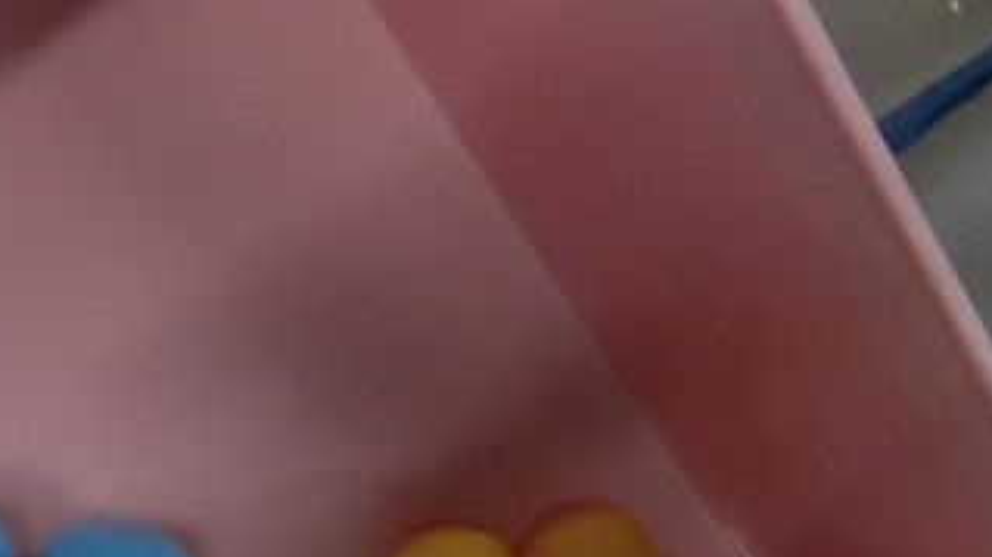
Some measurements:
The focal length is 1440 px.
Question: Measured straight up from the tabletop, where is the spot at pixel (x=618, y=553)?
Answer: 2.3 cm.

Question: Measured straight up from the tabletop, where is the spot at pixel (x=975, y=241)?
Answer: 0.0 cm.

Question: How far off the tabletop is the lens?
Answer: 25.6 cm.

